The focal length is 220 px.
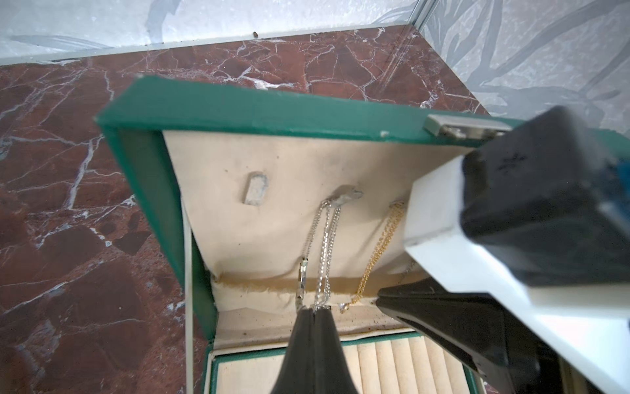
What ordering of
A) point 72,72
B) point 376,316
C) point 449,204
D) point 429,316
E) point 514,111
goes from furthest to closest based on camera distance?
point 514,111
point 72,72
point 376,316
point 429,316
point 449,204

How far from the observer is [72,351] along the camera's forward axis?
18.6 centimetres

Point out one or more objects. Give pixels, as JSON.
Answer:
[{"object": "silver jewelry chain", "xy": [324, 245]}, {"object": "ring rolls", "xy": [384, 361]}]

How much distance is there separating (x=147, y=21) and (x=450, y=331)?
0.508 meters

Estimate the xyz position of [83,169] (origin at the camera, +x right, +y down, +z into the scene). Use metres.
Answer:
(-0.257, -0.027, 0.245)

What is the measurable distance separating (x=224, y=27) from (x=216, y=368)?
1.556ft

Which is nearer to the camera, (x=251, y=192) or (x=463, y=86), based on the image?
(x=251, y=192)

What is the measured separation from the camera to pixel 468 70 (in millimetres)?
540

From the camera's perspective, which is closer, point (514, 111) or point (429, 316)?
point (429, 316)

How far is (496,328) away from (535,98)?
0.571 metres

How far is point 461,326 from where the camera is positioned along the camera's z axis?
0.111m

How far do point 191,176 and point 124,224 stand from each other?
20.7 centimetres

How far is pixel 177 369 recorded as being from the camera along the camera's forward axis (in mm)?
196

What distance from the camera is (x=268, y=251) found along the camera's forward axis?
13.6 cm

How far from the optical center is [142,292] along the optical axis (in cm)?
21.3

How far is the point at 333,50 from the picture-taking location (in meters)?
0.435

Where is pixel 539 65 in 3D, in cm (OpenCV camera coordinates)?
(44.4, -24.1, 43.4)

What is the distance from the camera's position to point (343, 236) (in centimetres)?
13.8
